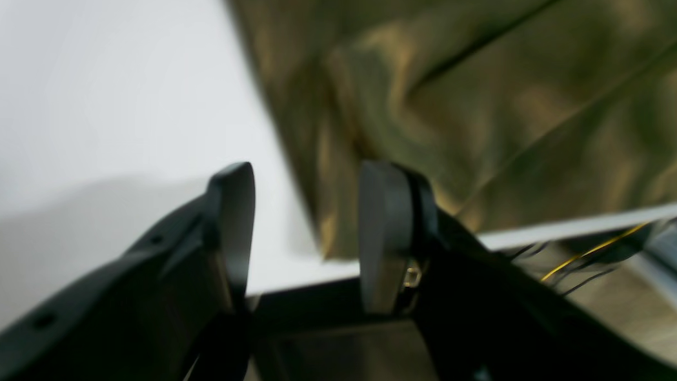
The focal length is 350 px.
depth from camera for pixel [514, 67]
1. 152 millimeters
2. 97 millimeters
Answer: 1.
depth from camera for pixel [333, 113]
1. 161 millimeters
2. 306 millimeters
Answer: 1.
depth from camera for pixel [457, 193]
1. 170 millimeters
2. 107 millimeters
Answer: 1.
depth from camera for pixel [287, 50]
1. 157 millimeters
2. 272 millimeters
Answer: 1.
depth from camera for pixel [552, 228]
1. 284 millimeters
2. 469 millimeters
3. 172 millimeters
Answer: 3.
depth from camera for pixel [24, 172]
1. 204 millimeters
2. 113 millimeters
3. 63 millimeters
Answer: 1.
